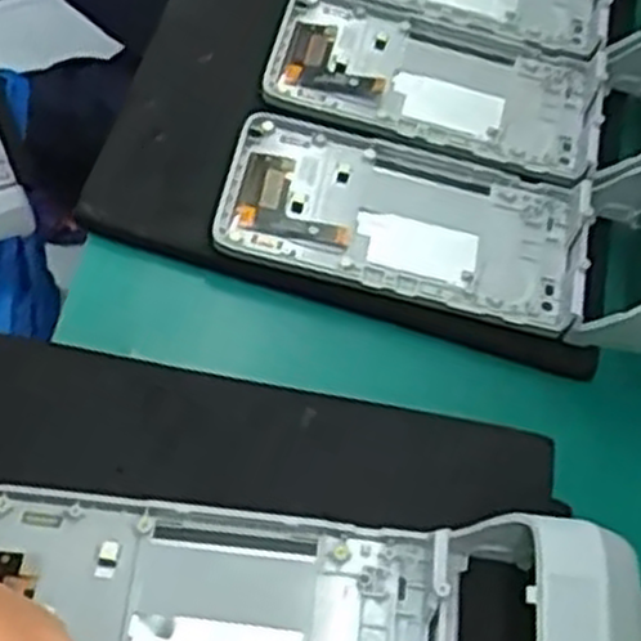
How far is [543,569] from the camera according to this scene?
312mm

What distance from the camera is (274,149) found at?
47.4cm

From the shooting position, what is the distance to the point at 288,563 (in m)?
0.35

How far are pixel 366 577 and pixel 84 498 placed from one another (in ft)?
0.33

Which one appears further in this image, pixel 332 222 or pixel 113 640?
pixel 332 222

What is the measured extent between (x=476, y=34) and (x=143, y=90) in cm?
17.7

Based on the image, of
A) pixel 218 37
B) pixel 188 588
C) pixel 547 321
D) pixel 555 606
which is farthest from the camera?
pixel 218 37

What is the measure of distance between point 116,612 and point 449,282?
205 millimetres

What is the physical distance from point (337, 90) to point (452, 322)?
128 mm

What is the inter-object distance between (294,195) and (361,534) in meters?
0.17

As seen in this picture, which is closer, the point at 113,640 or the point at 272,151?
the point at 113,640

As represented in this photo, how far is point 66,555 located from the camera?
347 millimetres

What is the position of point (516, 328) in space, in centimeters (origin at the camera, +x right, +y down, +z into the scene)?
(8.7, 0.4, 45.4)

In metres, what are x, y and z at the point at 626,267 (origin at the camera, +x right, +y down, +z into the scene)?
(0.156, -0.027, 0.523)

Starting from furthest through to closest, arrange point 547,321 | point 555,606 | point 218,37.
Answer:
point 218,37, point 547,321, point 555,606

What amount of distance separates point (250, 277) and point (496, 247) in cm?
11.5

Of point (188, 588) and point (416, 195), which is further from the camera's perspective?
point (416, 195)

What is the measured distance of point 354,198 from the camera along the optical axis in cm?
46.9

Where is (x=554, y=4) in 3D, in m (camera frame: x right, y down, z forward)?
(0.127, -0.171, 0.556)

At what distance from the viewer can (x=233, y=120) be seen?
481mm

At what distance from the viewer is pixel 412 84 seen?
51.0cm

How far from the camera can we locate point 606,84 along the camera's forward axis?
529mm

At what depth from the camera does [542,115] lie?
0.52 metres
